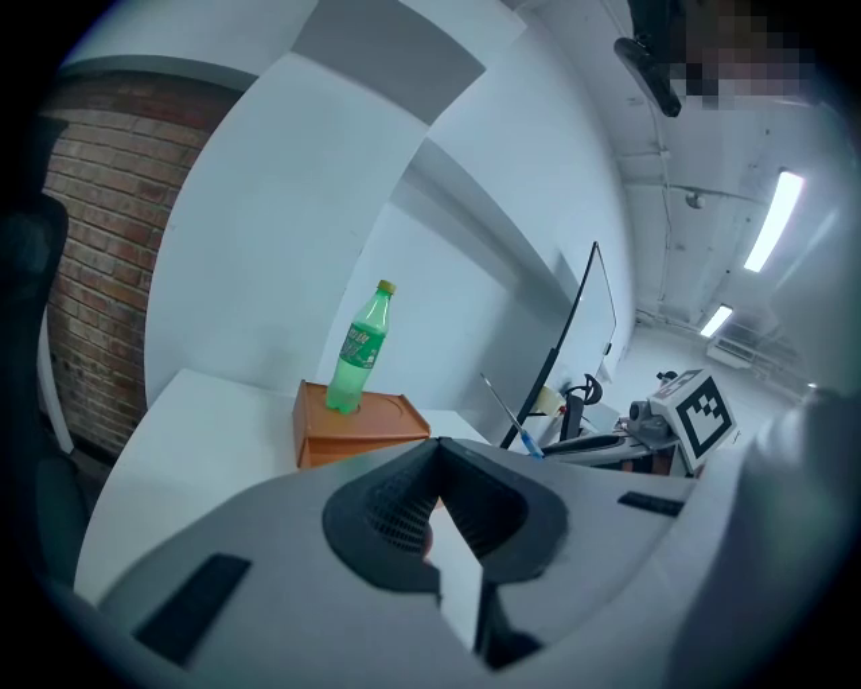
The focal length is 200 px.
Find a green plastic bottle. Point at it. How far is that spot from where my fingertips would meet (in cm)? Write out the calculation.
Where the fingertips would meet: at (445, 435), depth ~ 11.0 cm
Green plastic bottle: at (369, 329), depth ~ 30.7 cm
Ahead = object depth - fingertip depth = 30.7 - 11.0 = 19.7 cm
Right of the fingertips ~ -10.5 cm
Down from the fingertips ~ -7.4 cm
Distance = sqrt(ahead**2 + right**2 + down**2) = sqrt(19.7**2 + (-10.5)**2 + (-7.4)**2) = 23.5 cm
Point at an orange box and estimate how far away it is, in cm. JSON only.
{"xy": [327, 436], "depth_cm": 26.3}
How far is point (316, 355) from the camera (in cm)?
41.3
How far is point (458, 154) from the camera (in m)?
0.44
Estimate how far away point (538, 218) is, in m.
0.69
